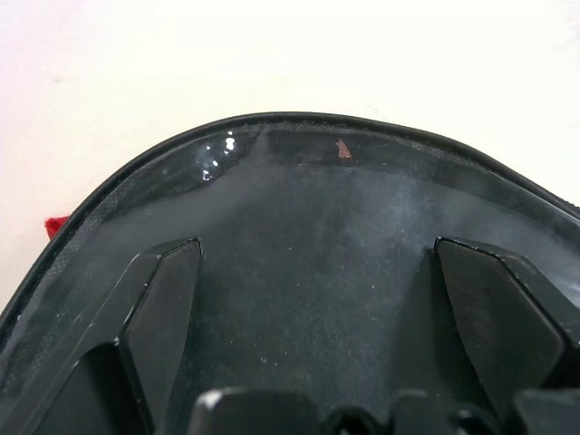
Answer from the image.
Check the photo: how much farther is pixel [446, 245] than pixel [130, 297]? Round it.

around 3 cm

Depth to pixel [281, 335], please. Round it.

around 10 cm

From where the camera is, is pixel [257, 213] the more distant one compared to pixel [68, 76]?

no

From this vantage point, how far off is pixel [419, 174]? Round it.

around 11 cm

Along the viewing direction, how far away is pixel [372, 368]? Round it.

around 9 cm

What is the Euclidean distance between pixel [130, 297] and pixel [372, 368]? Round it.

around 6 cm

